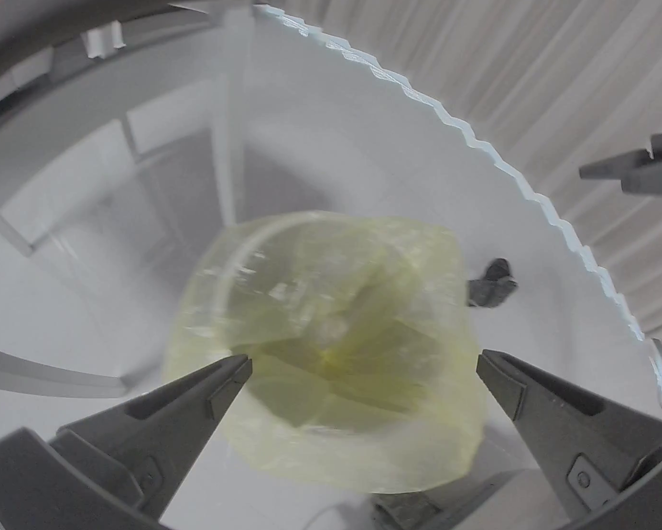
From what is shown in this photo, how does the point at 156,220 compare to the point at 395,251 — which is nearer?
the point at 395,251

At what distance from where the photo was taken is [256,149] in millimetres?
608

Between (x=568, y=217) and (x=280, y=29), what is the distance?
192.0cm

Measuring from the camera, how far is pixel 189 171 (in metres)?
0.524

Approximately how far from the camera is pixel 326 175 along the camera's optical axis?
63.1 cm

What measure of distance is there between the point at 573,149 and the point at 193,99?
4.964 feet

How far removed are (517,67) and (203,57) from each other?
1349mm

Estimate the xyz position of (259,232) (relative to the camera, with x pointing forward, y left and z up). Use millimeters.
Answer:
(243, 72, 31)

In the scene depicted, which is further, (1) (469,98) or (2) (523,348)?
(1) (469,98)

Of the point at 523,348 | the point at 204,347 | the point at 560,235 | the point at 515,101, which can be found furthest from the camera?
the point at 560,235

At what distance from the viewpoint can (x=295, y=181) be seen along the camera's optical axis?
597mm

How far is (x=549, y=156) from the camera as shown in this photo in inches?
31.78

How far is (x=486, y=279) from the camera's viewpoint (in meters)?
0.465

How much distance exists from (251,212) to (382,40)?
4.072 ft

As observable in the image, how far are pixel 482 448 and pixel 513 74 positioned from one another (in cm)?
135.1

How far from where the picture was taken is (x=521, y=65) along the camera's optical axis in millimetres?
656

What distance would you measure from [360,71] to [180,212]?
3.745ft

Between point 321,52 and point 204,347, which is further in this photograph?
point 321,52

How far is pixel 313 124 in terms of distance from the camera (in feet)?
2.349

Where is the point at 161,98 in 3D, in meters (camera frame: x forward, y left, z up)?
(0.598, 0.558, 0.505)

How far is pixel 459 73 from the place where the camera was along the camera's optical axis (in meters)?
0.866

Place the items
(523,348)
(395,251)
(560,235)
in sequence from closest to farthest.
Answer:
1. (395,251)
2. (523,348)
3. (560,235)

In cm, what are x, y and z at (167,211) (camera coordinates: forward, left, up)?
(47.2, 35.3, 10.5)
